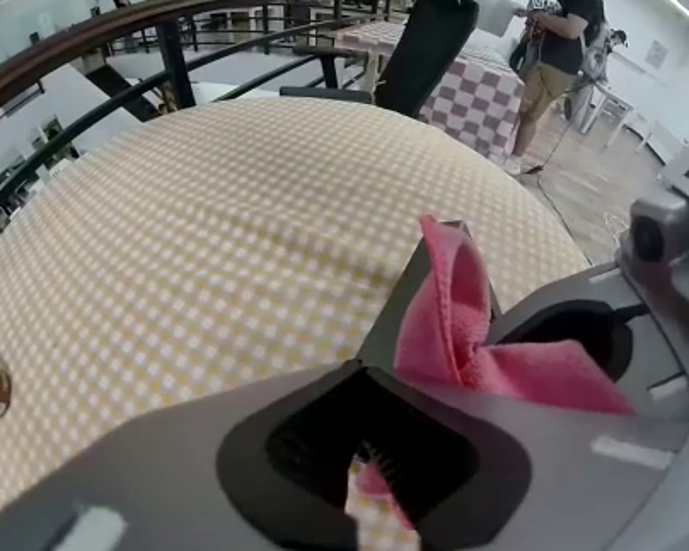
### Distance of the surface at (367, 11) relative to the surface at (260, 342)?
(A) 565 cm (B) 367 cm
B

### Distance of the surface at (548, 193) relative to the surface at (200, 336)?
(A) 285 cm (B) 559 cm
A

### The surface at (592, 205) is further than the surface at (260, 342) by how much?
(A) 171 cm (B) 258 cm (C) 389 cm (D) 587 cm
A

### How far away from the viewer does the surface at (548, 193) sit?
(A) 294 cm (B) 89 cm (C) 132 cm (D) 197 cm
D

